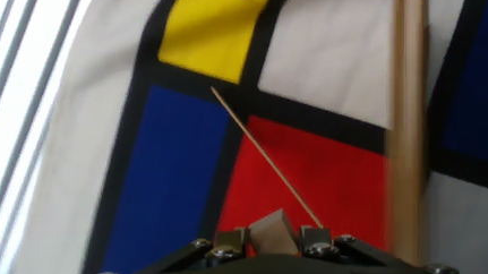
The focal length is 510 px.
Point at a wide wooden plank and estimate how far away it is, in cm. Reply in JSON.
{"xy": [408, 122], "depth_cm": 25.2}
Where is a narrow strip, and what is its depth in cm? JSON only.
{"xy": [266, 156], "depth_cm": 50.8}
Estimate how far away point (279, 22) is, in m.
0.501
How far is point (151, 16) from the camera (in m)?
0.499
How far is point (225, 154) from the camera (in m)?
0.513
